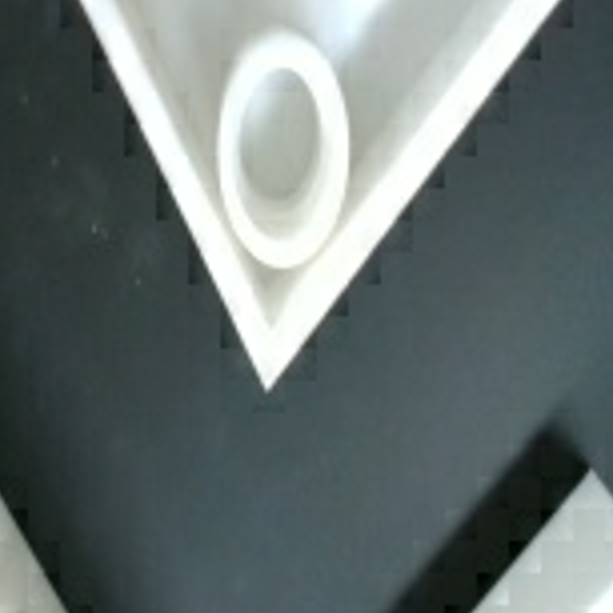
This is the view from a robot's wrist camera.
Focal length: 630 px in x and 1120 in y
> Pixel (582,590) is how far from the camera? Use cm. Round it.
Pixel (582,590) sits about 19 centimeters away.
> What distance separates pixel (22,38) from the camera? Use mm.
About 172 millimeters.
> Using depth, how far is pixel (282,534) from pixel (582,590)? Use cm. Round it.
Estimated: 9 centimeters.
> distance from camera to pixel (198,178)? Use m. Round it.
0.15 meters.
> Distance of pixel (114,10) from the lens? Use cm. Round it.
Somewhere near 15 centimeters.
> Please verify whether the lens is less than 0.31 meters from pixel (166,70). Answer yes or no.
yes
